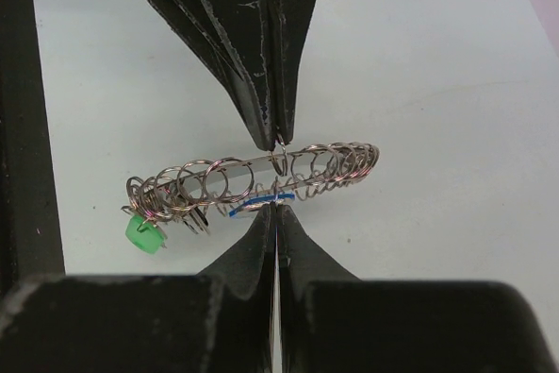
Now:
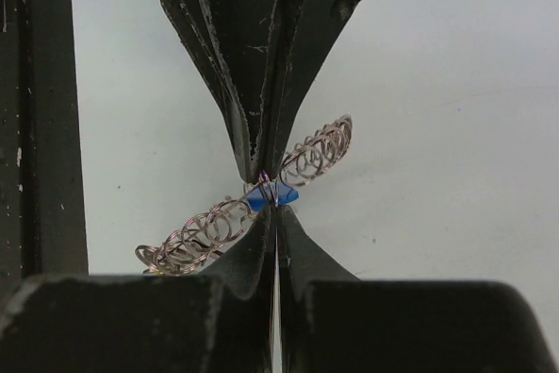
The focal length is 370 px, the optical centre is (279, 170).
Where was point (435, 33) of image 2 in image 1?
[394, 38]
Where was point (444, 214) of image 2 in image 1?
[415, 210]
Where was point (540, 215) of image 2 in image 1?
[507, 204]
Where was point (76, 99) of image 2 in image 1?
[47, 125]
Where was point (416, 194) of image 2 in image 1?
[386, 192]
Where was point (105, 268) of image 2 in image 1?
hidden
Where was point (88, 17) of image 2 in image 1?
[54, 44]
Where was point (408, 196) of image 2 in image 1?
[379, 195]
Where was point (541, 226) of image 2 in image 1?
[508, 214]
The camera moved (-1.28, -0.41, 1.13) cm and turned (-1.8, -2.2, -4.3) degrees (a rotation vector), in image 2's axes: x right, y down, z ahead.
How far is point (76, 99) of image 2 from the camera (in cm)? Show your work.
Match in image 1: (47, 125)
Lens distortion: small
With the camera's turn undone = (47, 125) rotated by (1.8, 2.2, 4.3) degrees = (70, 98)
Disparity in x = 70 - 76 = -6 px, too small to triangulate
Depth by eye ≈ 31.2 cm
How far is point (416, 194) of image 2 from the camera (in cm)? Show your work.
Match in image 1: (386, 192)
Lens distortion: small
With the camera's turn undone = (386, 192) rotated by (1.8, 2.2, 4.3) degrees = (400, 189)
Disparity in x = 400 - 416 = -16 px
Pixels from centre = 400 - 279 = 121 px
Depth = (focal length * move right - pixels from centre * move ahead) / disparity = (370 * (-1.28) - 121 * 1.13) / (-16) = (-473.6 - 136.73) / (-16) = -610.33 / (-16) = 38.1 cm
